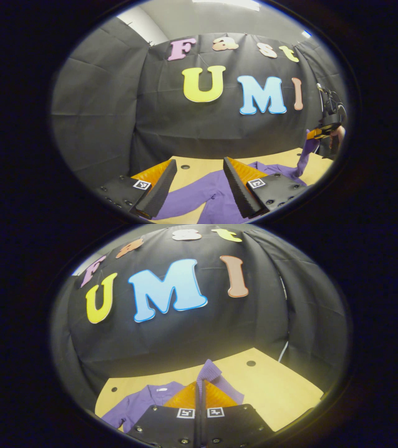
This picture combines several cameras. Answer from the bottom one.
Give the depth of the surface at (276, 298) relative to the camera.
A: 44.4 cm
B: 25.0 cm
A
Give the depth of the surface at (175, 408) relative to the camera.
A: 10.9 cm
B: 6.3 cm
B
Give the depth of the surface at (228, 316) relative to the camera.
A: 30.3 cm
B: 48.9 cm
B
Give the depth of the surface at (166, 299) relative to the camera.
A: 80.1 cm
B: 38.5 cm
B
Give the depth of the surface at (258, 278) relative to the camera.
A: 88.5 cm
B: 61.3 cm
C: 127.7 cm
D: 42.4 cm
D
Give the depth of the surface at (258, 374) relative to the camera.
A: 21.9 cm
B: 68.4 cm
C: 38.7 cm
C
